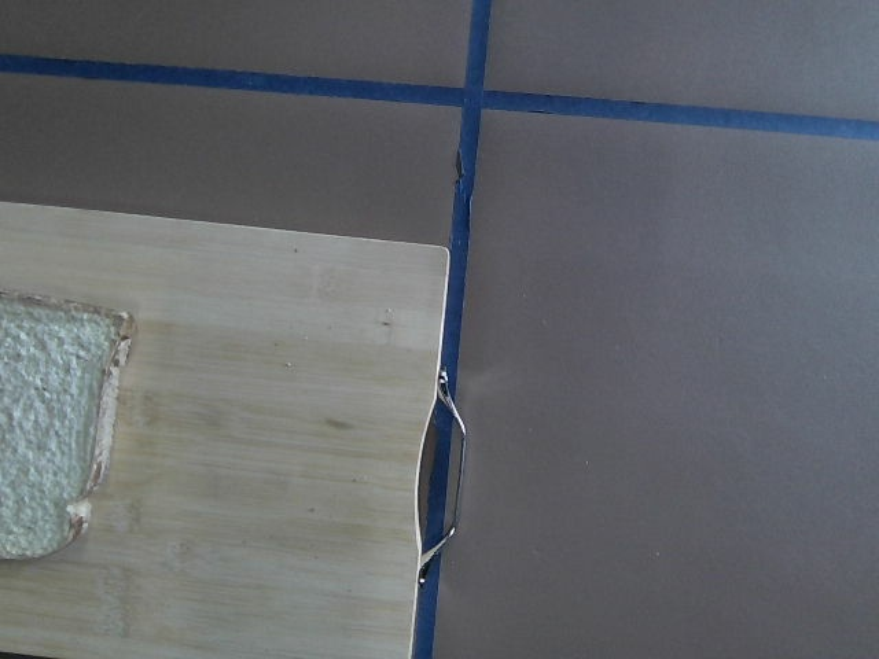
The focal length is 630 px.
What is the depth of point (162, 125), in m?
0.352
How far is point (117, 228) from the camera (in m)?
0.343
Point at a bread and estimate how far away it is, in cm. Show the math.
Position in the image: (62, 349)
Endpoints: (67, 302), (67, 544)
Size in the image = 544 - 302 = 242 px
Real size ~ 12.6 cm
Depth = focal length * real size / size in the image = 630 * 12.6 / 242 = 32.8 cm
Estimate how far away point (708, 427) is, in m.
0.347
